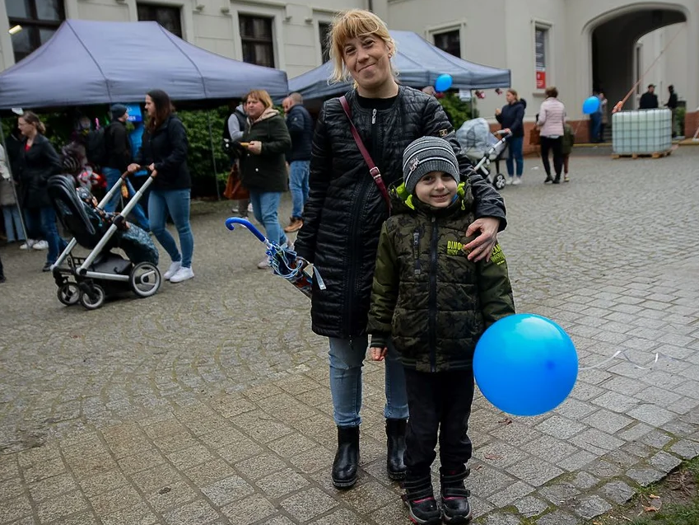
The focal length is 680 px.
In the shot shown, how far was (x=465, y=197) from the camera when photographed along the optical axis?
2567mm

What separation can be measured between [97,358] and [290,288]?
2197 mm

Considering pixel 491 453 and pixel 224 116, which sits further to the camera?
pixel 224 116

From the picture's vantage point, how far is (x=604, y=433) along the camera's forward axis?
3371 millimetres

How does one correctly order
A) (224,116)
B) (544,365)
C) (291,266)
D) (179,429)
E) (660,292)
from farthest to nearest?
(224,116)
(660,292)
(179,429)
(291,266)
(544,365)

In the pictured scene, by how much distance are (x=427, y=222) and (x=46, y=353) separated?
410 cm

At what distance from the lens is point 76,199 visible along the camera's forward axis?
263 inches

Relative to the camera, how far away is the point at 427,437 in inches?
105

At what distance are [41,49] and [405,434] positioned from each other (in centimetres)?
1034

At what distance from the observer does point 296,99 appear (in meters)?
10.4

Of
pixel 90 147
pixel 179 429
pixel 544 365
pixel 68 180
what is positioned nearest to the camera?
pixel 544 365

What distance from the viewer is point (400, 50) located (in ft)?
51.3

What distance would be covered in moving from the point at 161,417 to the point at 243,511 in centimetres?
128

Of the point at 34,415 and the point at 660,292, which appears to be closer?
the point at 34,415

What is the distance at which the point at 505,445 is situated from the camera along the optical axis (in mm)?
3354

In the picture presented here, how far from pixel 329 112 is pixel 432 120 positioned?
44 cm

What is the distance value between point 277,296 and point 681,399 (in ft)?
13.1

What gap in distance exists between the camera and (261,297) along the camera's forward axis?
672 cm

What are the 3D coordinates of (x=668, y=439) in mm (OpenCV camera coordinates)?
(1564, 867, 3244)

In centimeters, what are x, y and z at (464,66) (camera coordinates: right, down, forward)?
(279, -473, 1637)

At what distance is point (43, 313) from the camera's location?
6897 millimetres

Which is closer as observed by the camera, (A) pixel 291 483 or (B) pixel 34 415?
(A) pixel 291 483

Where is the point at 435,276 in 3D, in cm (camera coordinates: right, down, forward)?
(32, 5, 253)
